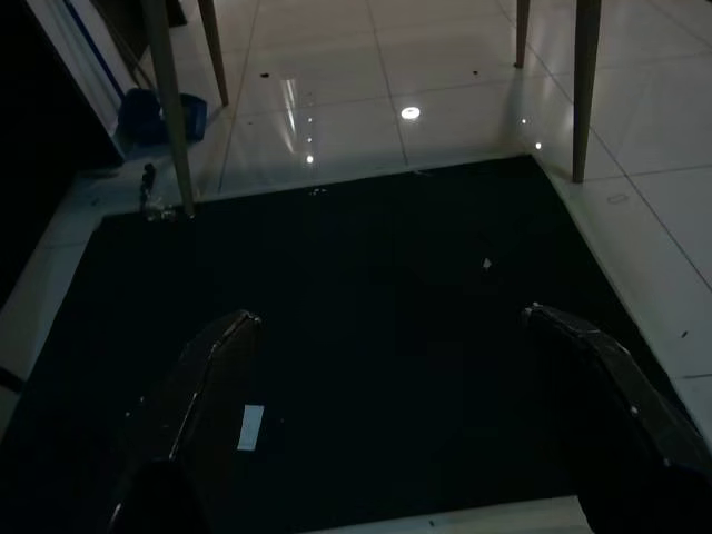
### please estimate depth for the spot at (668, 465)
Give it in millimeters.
63 millimeters

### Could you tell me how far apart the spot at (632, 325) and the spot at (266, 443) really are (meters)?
0.743 meters

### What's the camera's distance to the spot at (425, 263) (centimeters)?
105.7 centimeters

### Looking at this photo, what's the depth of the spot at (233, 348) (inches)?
3.6 inches

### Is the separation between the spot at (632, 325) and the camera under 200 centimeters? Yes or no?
yes

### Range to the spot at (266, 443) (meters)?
0.838 meters

